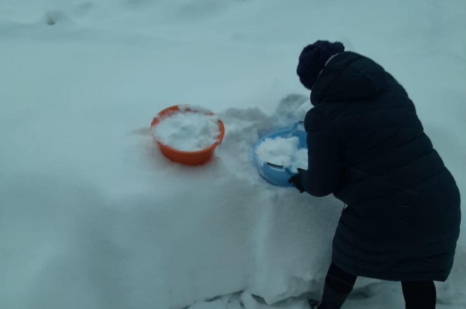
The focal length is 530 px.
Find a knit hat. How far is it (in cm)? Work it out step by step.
Pixel: (315, 60)
Edges: (299, 80), (335, 42)
Apparent span = sqrt((335 - 299)**2 + (80 - 42)**2) = 52 px
Real span ~ 21.5 cm
Distance = focal length * real span / apparent span = 530 * 21.5 / 52 = 219.1 cm
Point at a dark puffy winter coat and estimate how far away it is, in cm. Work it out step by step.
Pixel: (379, 174)
Edges: (334, 57), (420, 278)
Apparent span = sqrt((420 - 334)**2 + (278 - 57)**2) = 237 px
Real span ~ 94.7 cm
Distance = focal length * real span / apparent span = 530 * 94.7 / 237 = 211.8 cm
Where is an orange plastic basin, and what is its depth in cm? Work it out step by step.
Pixel: (186, 154)
Edges: (152, 120), (211, 157)
Apparent span = sqrt((211 - 152)**2 + (157 - 120)**2) = 70 px
Real span ~ 34.2 cm
Distance = focal length * real span / apparent span = 530 * 34.2 / 70 = 258.9 cm
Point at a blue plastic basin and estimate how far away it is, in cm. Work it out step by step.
Pixel: (279, 170)
Edges: (268, 181), (297, 122)
Apparent span = sqrt((297 - 268)**2 + (181 - 122)**2) = 66 px
Real span ~ 32.3 cm
Distance = focal length * real span / apparent span = 530 * 32.3 / 66 = 259.4 cm
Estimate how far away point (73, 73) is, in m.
3.319
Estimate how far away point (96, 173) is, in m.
2.527
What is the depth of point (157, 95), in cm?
314.7
